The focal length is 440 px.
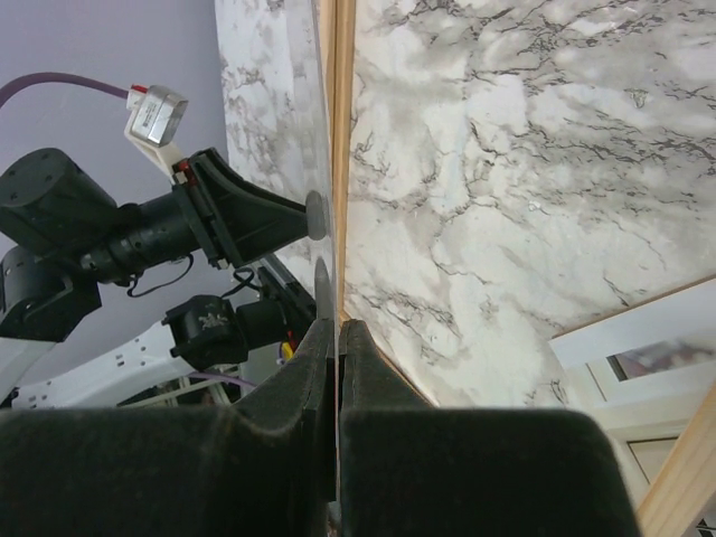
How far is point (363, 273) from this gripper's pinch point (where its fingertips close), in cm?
25.7

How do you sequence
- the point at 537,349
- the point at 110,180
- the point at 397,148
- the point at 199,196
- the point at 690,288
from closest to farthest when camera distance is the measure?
1. the point at 690,288
2. the point at 537,349
3. the point at 397,148
4. the point at 199,196
5. the point at 110,180

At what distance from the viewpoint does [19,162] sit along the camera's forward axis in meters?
0.332

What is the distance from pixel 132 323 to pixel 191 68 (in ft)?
1.524

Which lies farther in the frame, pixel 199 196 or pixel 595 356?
pixel 199 196

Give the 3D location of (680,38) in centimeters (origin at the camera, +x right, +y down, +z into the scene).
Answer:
(11.6, -8.4, 15.8)

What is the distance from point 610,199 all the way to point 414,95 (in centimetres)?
14.8

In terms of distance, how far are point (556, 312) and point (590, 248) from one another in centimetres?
4.1

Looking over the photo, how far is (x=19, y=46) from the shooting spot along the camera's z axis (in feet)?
1.839

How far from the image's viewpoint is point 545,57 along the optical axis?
0.204 m

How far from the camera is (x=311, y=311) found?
56.1cm

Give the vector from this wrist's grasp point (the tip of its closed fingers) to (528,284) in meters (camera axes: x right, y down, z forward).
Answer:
(0.099, -0.012, 0.094)

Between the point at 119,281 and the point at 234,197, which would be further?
the point at 119,281

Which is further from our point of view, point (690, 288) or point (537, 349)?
point (537, 349)

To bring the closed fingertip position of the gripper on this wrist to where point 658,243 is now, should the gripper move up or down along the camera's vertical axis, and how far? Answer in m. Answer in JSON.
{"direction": "up", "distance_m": 0.031}

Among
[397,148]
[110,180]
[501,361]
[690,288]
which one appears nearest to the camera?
[690,288]

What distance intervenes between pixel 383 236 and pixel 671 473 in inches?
9.42

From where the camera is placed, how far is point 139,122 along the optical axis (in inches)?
13.32

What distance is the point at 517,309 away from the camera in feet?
0.831

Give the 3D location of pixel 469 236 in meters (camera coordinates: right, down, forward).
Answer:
(0.068, -0.021, 0.274)

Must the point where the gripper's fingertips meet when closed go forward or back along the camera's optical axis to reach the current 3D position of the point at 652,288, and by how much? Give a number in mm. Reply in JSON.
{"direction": "forward", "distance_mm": 36}

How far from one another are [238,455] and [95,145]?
75.6cm

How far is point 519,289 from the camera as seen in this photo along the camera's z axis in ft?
0.818

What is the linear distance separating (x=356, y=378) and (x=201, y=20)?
72.4 centimetres

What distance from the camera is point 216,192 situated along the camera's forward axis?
0.371m

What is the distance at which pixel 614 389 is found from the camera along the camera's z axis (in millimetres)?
205

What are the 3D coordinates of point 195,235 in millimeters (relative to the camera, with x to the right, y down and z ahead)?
(-141, -30, 373)
